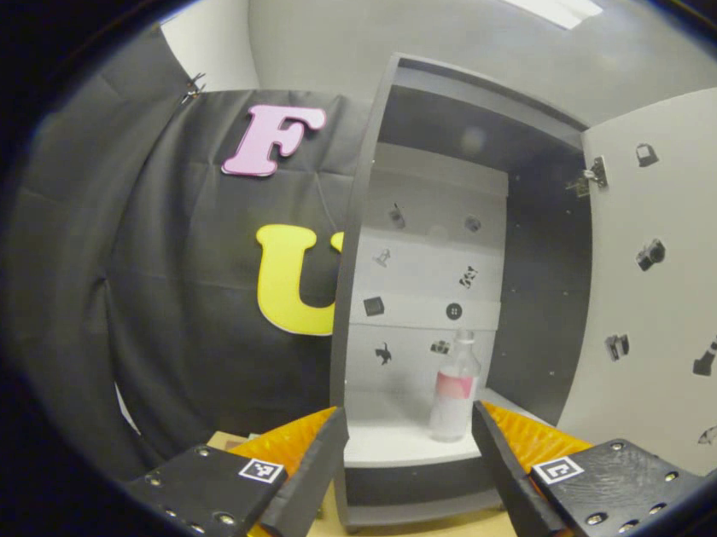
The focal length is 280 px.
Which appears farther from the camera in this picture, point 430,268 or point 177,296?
point 177,296

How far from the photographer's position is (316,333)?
70.3 centimetres

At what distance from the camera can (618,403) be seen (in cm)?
19.3

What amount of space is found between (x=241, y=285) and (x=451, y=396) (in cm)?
60.0

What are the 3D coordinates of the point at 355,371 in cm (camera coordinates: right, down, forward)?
(-1.3, 24.6, 54.3)

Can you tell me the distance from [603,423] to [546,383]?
16.6 cm

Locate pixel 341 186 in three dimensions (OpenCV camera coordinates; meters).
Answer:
(-0.058, -0.285, 0.804)

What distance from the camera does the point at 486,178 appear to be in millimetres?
613

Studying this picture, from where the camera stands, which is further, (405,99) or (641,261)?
(405,99)

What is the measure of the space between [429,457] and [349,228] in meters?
0.36

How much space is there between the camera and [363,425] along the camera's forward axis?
1.279ft

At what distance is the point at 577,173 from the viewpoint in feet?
1.15

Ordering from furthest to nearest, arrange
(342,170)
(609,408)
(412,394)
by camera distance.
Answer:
(342,170), (412,394), (609,408)

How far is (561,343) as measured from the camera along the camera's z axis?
358mm

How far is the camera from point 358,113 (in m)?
0.86

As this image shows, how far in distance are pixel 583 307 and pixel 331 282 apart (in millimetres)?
597

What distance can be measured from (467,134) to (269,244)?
0.58 meters

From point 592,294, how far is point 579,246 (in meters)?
0.10

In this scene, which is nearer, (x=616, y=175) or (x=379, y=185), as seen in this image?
(x=616, y=175)

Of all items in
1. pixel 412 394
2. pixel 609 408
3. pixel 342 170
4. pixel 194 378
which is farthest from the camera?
pixel 342 170

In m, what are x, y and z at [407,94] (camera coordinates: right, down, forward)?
(0.061, -0.317, 0.348)

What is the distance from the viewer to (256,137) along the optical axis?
78.9 centimetres

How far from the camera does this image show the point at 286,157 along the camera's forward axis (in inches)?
31.36
